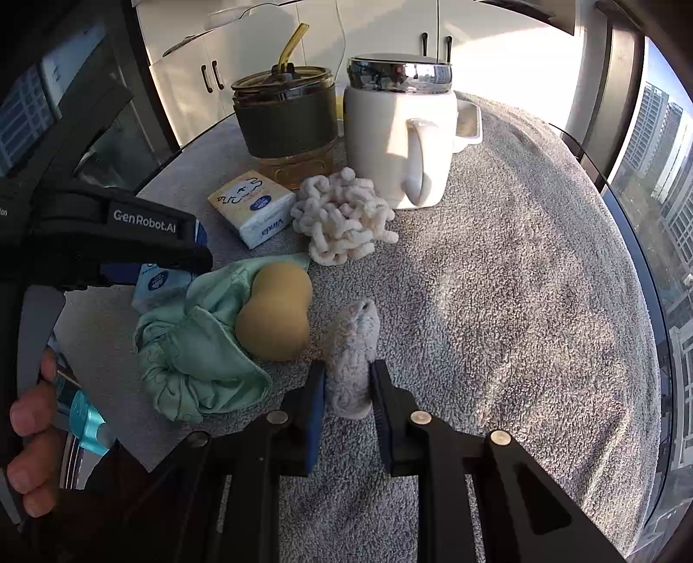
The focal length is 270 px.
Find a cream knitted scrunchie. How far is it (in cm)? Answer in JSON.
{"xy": [342, 217], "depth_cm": 15.5}
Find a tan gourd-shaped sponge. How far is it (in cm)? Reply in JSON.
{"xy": [277, 316], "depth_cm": 12.7}
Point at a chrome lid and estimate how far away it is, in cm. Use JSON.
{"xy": [400, 76], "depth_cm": 11.9}
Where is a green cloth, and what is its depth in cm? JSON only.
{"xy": [204, 347], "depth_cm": 10.1}
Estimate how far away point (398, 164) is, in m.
0.170
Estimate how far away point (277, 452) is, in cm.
6.6
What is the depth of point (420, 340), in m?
0.146
